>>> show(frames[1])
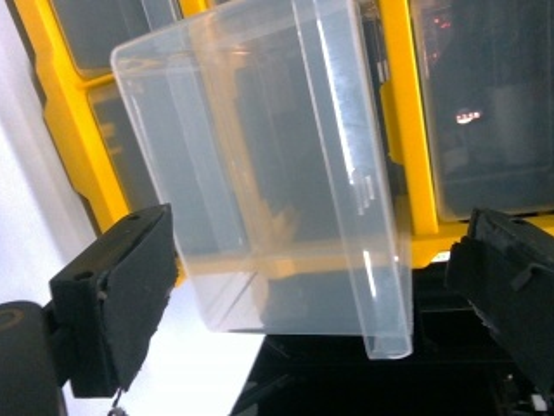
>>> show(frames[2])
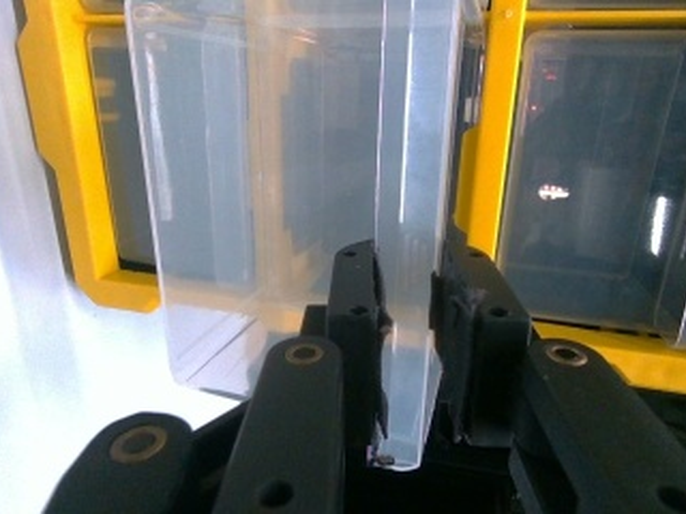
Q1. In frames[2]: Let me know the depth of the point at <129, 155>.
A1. ~23.1cm.

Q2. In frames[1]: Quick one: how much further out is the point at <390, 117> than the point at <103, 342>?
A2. ~11.9cm.

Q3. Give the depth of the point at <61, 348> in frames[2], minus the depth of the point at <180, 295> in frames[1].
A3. -8.6cm.

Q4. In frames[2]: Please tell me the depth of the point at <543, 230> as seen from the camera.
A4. ~19.0cm.

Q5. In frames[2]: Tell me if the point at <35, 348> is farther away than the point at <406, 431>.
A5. Yes.

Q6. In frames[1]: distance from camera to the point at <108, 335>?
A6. ~6.7cm.

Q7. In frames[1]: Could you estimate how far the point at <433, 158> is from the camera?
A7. ~19.0cm.

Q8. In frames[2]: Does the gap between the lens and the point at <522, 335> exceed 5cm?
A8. Yes.

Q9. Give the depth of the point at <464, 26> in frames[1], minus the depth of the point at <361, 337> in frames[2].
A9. 9.0cm.

